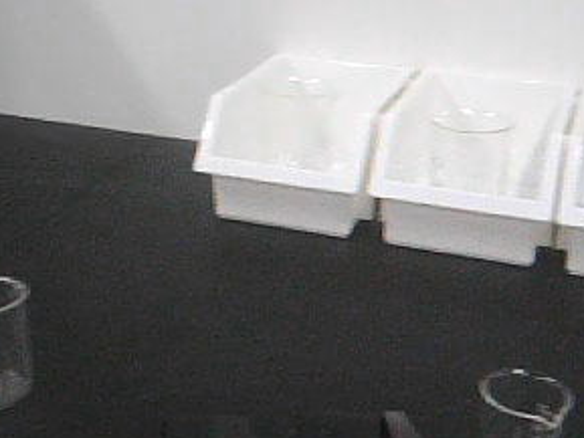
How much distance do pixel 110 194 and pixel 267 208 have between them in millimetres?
174

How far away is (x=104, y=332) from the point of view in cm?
73.6

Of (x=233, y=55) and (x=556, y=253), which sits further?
(x=233, y=55)

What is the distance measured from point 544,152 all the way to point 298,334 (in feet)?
0.969

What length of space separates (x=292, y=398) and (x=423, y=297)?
18.4 centimetres

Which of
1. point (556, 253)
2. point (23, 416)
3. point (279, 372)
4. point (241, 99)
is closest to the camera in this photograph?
point (23, 416)

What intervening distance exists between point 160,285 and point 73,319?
84 mm

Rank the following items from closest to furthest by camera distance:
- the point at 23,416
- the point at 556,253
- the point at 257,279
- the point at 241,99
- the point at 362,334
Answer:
the point at 23,416 → the point at 362,334 → the point at 257,279 → the point at 556,253 → the point at 241,99

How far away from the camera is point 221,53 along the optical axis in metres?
1.103

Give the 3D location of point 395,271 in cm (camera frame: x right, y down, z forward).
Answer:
(8.7, 4.4, 84.2)

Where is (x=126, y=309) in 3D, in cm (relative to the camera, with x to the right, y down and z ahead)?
(-12.8, 7.0, 76.6)

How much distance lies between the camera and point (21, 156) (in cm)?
107.5

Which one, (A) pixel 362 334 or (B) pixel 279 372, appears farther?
(A) pixel 362 334

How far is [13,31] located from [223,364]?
639mm

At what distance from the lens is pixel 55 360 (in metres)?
0.695

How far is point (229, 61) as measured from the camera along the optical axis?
110.5cm

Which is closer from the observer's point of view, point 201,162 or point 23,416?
point 23,416

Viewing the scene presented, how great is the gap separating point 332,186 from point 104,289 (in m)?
0.215

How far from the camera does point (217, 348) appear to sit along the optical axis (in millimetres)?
717

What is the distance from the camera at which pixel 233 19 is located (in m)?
1.084

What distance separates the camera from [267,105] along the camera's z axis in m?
0.997

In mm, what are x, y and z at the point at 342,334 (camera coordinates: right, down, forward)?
(37, 86, 744)

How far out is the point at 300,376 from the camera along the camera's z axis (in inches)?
27.06
